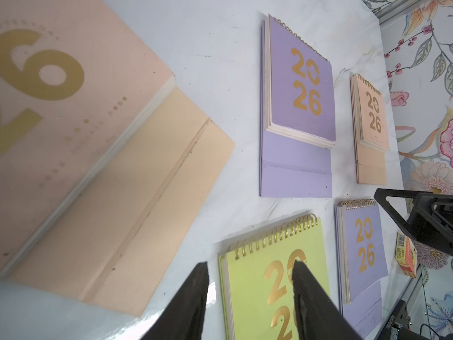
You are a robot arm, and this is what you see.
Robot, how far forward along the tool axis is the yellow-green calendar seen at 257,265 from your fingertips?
6.3 cm
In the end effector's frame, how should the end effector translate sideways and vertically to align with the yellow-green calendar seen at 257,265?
0.5 cm to the right / 7.7 cm down
